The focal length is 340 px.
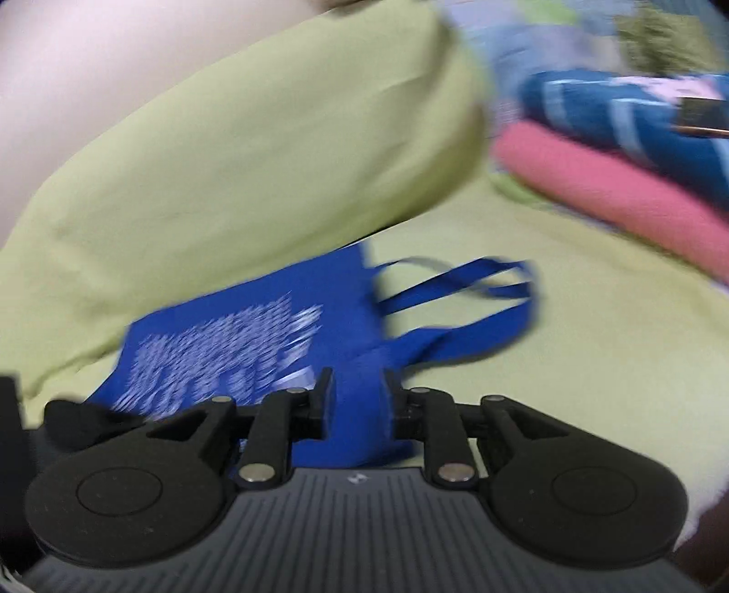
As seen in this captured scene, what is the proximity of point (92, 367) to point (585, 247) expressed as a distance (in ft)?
3.18

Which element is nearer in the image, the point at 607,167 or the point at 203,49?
the point at 607,167

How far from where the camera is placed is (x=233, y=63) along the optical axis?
477mm

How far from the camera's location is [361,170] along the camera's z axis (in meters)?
0.55

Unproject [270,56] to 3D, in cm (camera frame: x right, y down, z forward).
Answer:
(-15.2, -41.9, 47.3)

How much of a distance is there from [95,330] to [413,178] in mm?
813

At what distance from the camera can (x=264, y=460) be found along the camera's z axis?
0.201 feet

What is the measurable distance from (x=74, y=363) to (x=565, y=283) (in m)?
1.06

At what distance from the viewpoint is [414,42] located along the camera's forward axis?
18.29 inches

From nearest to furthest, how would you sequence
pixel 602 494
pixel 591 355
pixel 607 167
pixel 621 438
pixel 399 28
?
pixel 602 494, pixel 621 438, pixel 591 355, pixel 607 167, pixel 399 28

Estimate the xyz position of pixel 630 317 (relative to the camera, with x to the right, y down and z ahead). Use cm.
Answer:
(22.2, 1.7, 21.0)

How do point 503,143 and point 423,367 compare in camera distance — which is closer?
point 423,367

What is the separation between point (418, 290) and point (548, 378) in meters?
0.17

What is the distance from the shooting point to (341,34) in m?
0.46

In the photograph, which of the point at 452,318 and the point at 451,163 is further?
the point at 451,163

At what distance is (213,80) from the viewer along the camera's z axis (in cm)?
48.3

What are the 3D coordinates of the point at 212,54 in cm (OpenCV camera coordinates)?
(-28.4, -47.2, 49.6)

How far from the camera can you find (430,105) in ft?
1.71

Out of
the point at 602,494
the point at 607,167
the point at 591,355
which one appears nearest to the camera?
the point at 602,494

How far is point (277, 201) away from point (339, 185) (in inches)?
4.38

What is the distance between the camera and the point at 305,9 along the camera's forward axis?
18.95 inches

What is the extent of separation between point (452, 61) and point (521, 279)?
1.462 ft

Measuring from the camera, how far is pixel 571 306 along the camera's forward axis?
248 millimetres
